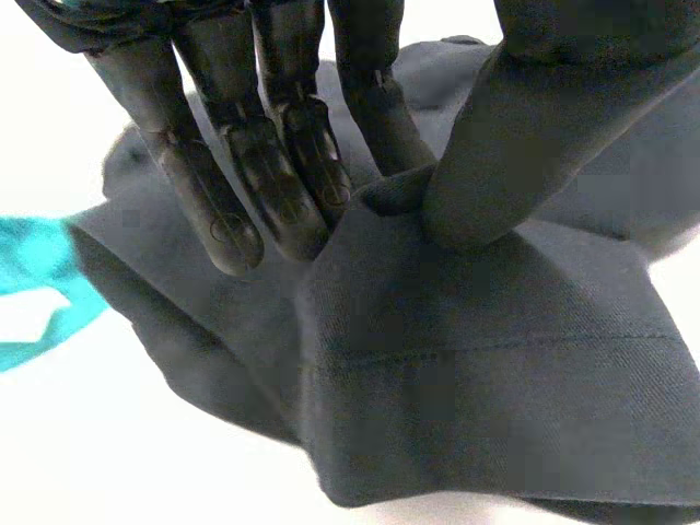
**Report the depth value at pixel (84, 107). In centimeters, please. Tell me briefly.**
Roughly 63.8 cm.

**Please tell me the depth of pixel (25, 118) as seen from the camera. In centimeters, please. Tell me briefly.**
Looks like 60.9 cm.

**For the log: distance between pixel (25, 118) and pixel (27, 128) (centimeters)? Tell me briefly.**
1.3 cm or so.

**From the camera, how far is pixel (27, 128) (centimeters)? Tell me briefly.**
Roughly 61.4 cm from the viewpoint.

